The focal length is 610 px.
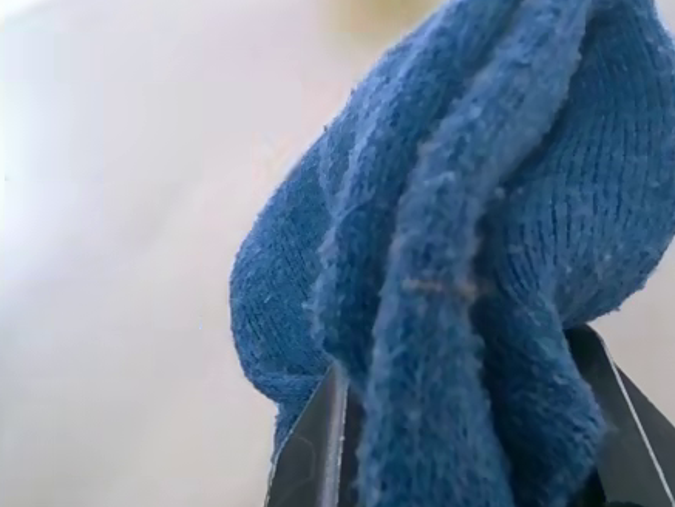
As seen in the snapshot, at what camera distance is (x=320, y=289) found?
68mm

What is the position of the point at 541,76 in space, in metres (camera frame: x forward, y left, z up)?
(0.065, -0.022, 0.019)

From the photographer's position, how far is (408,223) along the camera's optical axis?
0.201 feet

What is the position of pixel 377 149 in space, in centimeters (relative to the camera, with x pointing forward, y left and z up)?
(6.5, -0.4, 1.1)

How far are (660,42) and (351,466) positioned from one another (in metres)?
0.062

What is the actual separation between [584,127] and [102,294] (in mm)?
287

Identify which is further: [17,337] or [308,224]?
[17,337]

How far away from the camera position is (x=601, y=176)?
0.232ft

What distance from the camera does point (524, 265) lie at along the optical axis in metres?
0.066

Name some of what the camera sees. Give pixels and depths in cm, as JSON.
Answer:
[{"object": "sock", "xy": [478, 271], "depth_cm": 6.5}]

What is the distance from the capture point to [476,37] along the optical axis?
6.6 cm

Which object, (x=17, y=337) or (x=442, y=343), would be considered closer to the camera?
(x=442, y=343)

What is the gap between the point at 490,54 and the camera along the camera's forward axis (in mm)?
66

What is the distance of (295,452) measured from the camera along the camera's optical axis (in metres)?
0.066

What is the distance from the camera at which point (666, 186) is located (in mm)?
74

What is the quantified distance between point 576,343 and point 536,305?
0.015 m

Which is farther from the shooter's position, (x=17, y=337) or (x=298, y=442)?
(x=17, y=337)
